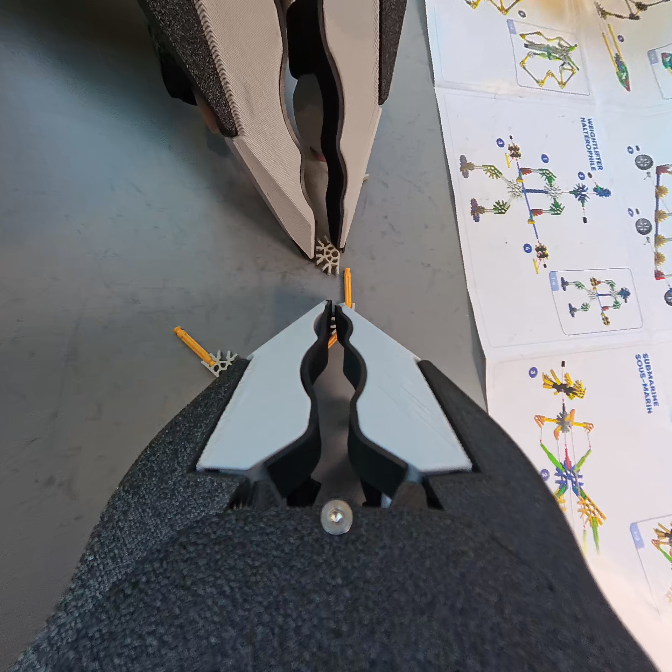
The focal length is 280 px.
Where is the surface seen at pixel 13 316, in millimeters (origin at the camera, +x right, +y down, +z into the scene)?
(-143, -9, 125)

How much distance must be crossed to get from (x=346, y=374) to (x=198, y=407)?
0.06 m

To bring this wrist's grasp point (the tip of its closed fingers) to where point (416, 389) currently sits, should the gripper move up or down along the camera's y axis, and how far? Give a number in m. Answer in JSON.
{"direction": "down", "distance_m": 0.031}

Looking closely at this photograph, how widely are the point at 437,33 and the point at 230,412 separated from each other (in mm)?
282

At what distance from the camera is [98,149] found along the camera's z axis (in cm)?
14.2

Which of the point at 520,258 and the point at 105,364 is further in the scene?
the point at 520,258

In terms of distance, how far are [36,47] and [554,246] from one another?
31.9 cm

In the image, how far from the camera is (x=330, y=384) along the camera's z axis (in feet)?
0.50

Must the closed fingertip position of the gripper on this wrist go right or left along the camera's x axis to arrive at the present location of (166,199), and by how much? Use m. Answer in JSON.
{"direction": "left", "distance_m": 0.088}

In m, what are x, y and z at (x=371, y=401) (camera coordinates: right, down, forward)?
(0.010, 0.019, 0.081)

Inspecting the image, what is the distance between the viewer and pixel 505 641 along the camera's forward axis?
0.127 feet

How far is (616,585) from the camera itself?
16.8 centimetres

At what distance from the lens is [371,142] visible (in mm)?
129

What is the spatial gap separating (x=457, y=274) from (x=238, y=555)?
0.585 ft

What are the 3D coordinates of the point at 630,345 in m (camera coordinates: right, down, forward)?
(0.209, 0.007, 0.200)

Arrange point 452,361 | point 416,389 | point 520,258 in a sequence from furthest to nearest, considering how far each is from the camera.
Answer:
point 520,258 → point 452,361 → point 416,389

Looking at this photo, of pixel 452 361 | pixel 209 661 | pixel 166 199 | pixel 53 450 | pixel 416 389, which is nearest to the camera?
pixel 209 661

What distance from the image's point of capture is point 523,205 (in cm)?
19.7

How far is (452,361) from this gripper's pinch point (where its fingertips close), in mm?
78

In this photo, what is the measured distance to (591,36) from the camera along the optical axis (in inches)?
9.20

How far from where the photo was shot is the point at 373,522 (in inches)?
2.01

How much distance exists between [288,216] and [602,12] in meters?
0.35

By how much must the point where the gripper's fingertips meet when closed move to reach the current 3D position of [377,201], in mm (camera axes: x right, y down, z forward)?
(26, -68, 20)

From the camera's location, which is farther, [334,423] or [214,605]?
[334,423]

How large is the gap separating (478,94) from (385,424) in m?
0.25

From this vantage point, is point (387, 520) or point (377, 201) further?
point (377, 201)

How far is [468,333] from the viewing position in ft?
0.57
